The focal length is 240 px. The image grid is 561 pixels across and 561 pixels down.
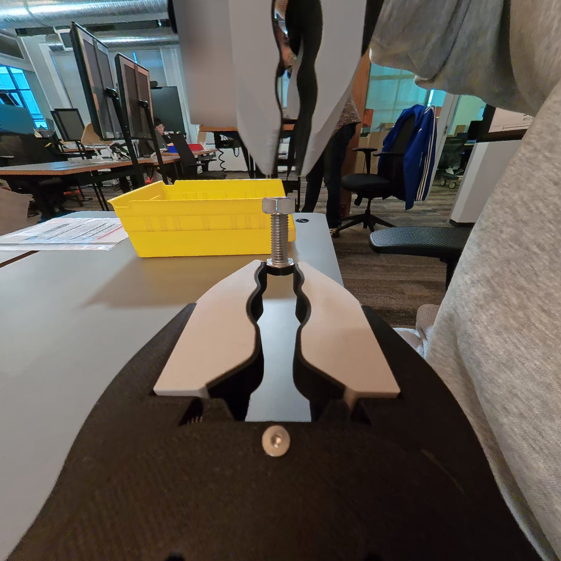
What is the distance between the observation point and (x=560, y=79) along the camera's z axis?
18.5 centimetres

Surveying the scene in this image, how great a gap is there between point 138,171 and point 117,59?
45.0cm

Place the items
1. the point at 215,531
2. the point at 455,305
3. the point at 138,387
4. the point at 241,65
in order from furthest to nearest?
the point at 455,305 > the point at 241,65 > the point at 138,387 > the point at 215,531

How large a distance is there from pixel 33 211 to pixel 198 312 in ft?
15.62

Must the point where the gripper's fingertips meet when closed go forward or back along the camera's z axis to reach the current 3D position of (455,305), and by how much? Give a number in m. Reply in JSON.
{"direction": "forward", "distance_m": 0.043}

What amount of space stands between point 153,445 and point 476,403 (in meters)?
0.23

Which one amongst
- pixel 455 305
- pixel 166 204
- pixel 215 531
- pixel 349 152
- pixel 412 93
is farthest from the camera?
pixel 412 93

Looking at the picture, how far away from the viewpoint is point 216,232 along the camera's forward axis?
0.40 m

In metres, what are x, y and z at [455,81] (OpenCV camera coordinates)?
(0.190, -0.216, 0.256)

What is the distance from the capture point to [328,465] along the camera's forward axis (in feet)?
0.15

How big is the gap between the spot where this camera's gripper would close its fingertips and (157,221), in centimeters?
32.1

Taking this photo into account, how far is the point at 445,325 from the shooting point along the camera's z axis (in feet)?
0.64

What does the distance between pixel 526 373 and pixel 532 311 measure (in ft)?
0.14

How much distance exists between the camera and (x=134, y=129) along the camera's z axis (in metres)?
1.16

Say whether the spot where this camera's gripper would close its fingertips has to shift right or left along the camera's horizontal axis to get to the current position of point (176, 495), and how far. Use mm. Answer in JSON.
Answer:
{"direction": "left", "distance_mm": 17}

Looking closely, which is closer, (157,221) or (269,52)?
(269,52)

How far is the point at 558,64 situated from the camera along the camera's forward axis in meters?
0.18

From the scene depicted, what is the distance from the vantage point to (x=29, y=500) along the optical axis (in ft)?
0.47

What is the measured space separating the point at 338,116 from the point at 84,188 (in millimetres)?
6530

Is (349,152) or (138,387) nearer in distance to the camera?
(138,387)

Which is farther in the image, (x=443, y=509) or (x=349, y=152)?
(x=349, y=152)

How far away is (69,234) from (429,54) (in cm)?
71.7

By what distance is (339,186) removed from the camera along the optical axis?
2312mm

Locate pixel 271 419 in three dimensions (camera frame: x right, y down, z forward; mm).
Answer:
(-7, 108, 182)

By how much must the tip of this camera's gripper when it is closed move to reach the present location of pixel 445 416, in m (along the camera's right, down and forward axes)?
(0.042, 0.043, -0.086)

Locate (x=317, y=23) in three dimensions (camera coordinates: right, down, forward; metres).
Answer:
(0.016, -0.108, 0.099)

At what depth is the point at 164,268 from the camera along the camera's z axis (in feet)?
1.31
